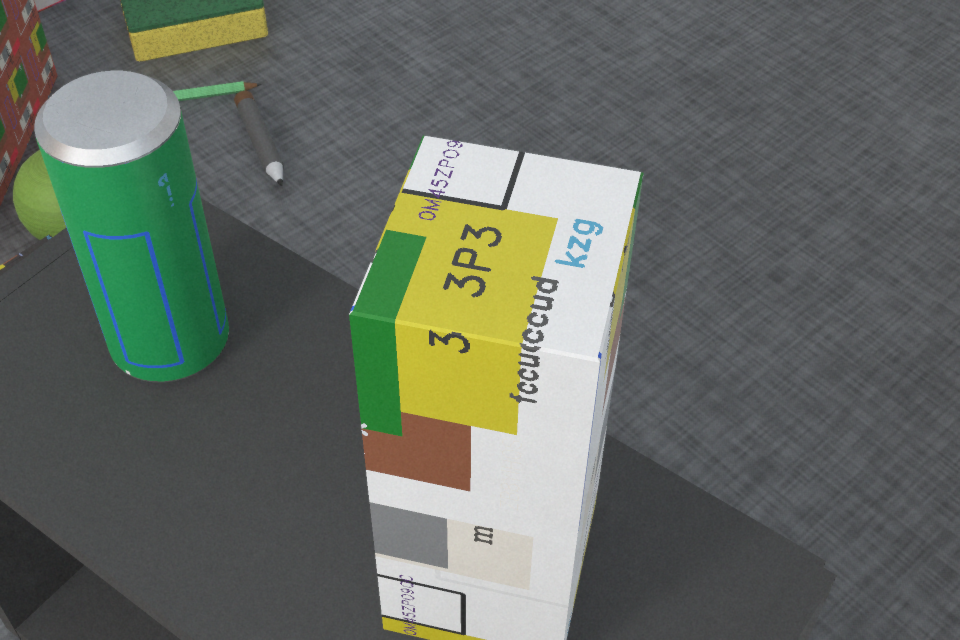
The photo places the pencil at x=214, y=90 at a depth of 1026 mm.
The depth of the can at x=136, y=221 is 469 mm.
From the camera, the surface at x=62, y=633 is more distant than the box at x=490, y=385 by 364 mm.
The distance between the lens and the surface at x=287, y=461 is 519 mm.
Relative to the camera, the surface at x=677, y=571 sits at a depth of 487 mm.
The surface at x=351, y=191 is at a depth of 960 mm.
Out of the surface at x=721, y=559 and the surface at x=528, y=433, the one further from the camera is the surface at x=721, y=559.
